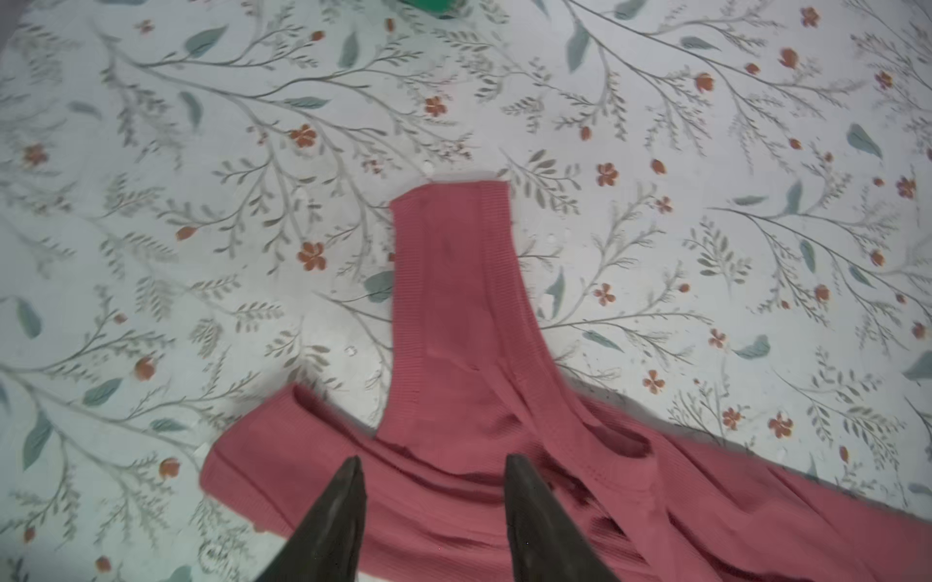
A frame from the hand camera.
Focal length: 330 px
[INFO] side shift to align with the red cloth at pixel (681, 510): 14 centimetres right
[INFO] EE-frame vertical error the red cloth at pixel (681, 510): 11 centimetres down
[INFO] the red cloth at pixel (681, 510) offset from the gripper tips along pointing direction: 5 centimetres
